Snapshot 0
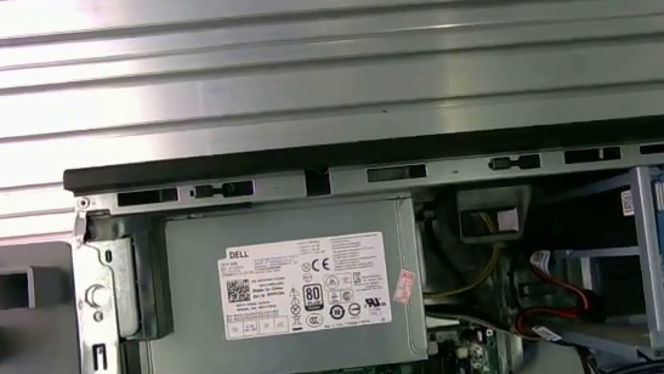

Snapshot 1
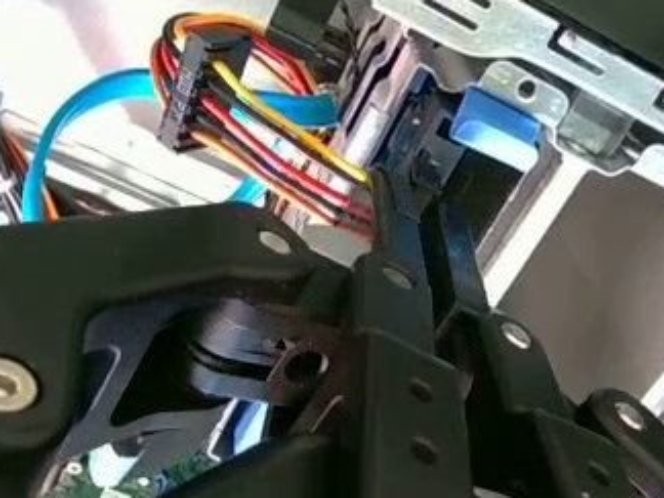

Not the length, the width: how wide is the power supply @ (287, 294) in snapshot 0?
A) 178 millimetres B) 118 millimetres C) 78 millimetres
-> C) 78 millimetres
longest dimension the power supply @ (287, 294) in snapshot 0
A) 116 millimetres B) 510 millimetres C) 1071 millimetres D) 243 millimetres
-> A) 116 millimetres
